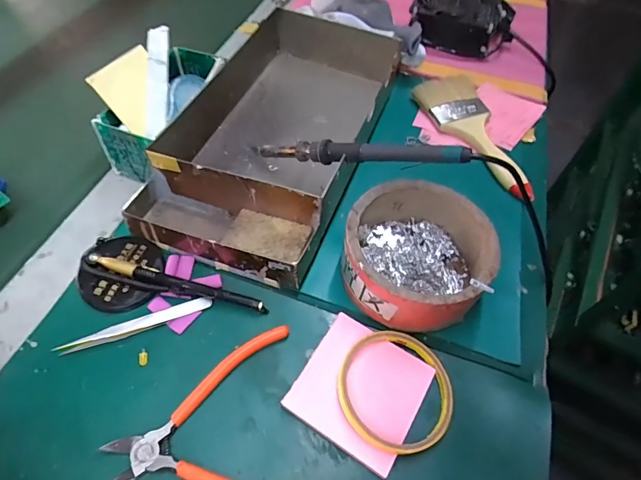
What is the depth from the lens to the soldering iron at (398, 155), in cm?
35.7
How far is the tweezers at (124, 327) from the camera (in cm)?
32.8
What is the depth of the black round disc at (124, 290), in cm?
34.7
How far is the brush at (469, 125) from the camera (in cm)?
47.0
